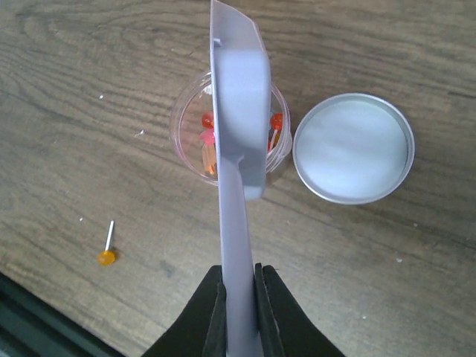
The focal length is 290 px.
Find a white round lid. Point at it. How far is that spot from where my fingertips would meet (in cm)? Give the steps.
Where the fingertips would meet: at (241, 283), depth ≈ 9.5 cm
White round lid: at (354, 144), depth ≈ 22.5 cm
Forward = object depth - fingertip depth = 22.5 - 9.5 = 13.0 cm
Right of the fingertips ≈ 9.0 cm
Down from the fingertips ≈ -6.1 cm
Straight-line distance = √(forward² + right² + down²) = √(13.0² + 9.0² + (-6.1)²) = 16.9 cm
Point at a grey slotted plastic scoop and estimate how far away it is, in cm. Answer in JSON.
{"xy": [239, 57], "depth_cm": 11.3}
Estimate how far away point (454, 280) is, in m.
0.20
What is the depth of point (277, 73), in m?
0.25
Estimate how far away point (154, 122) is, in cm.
28.3
